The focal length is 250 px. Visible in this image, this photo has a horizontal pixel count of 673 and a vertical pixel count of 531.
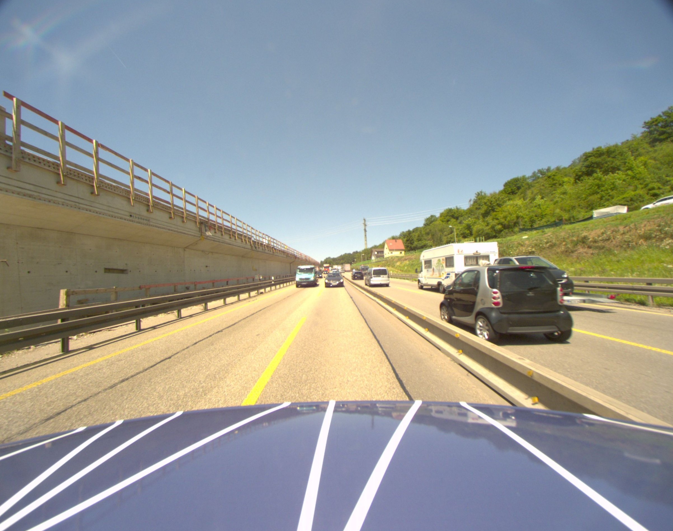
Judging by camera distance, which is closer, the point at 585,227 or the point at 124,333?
the point at 124,333

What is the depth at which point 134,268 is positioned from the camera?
12161 mm

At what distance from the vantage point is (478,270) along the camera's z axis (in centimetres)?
1197

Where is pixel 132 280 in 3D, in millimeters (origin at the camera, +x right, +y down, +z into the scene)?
(-9802, 725, 11978)

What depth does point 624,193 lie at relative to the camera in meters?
47.1

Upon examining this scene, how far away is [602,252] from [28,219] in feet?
133

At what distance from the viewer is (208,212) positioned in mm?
17280

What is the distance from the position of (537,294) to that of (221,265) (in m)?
21.9

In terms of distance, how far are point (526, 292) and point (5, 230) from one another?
1330 centimetres

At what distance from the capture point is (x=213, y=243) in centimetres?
1803

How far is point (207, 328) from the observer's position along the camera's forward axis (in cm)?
785

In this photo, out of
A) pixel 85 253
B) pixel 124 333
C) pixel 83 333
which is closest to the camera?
pixel 83 333

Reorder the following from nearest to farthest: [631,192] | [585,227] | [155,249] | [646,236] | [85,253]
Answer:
[85,253]
[155,249]
[646,236]
[585,227]
[631,192]

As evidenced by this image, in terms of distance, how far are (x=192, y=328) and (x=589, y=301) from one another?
31.1 ft

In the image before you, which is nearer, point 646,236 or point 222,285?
point 222,285

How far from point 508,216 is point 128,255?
233 ft

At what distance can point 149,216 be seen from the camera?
11865mm

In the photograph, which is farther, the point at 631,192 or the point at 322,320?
the point at 631,192

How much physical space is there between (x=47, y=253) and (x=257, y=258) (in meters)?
23.1

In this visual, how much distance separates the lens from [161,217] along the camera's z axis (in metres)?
12.8

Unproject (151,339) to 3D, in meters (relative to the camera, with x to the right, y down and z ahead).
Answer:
(-4.99, 2.01, 6.70)

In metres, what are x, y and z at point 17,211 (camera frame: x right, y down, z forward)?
(-9.06, -1.52, 7.11)

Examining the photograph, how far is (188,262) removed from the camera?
657 inches
